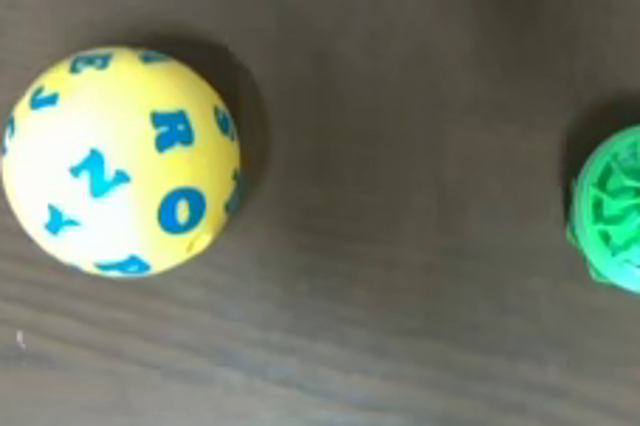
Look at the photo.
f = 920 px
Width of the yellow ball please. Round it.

6 cm

